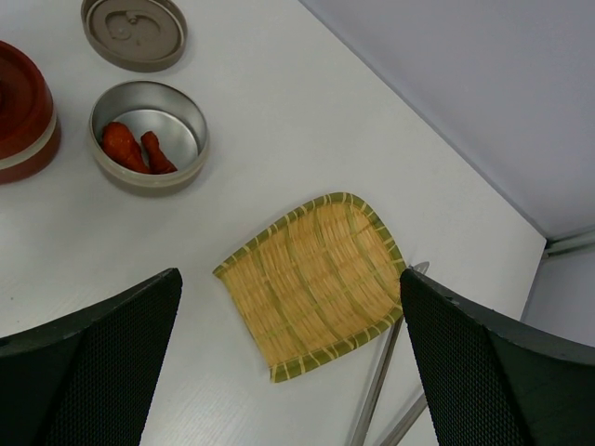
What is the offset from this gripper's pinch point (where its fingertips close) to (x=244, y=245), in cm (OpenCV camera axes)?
(-5.0, 0.0, 22.6)

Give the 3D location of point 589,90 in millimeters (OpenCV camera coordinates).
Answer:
(364, -169, 448)

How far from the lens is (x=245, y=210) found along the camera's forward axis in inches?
16.68

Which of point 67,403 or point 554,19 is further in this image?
point 554,19

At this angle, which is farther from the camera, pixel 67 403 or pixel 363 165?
pixel 363 165

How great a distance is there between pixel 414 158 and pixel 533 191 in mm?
219

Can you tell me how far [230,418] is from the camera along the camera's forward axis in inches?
13.78

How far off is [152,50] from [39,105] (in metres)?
0.170

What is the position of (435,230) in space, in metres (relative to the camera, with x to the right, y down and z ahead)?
(0.199, 0.007, 0.522)

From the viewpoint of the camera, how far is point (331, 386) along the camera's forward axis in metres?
0.395

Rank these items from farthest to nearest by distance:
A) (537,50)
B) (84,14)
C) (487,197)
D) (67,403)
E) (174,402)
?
(487,197) > (537,50) > (84,14) > (174,402) > (67,403)

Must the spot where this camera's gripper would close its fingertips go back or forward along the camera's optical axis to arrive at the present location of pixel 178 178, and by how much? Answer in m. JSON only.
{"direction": "forward", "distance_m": 0.217}

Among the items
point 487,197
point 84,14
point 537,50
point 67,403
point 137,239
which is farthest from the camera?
point 487,197

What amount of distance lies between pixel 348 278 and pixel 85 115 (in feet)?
1.129

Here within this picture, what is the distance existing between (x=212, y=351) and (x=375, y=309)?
0.614 ft

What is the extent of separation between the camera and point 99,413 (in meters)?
0.088

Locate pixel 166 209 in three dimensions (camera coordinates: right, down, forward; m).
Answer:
(-0.140, -0.018, 0.390)

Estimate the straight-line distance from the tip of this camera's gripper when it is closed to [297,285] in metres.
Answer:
0.261

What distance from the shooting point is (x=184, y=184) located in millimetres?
387

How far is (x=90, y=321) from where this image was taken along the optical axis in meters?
0.088

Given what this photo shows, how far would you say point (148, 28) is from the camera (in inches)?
17.44

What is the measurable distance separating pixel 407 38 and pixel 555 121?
0.775 feet

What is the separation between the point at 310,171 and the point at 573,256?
0.464m

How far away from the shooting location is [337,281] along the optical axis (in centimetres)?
43.1

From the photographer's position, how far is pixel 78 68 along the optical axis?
0.401m

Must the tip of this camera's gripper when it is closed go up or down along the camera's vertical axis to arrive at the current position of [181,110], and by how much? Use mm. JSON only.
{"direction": "up", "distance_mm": 148}

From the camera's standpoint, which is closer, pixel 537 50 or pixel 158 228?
pixel 158 228
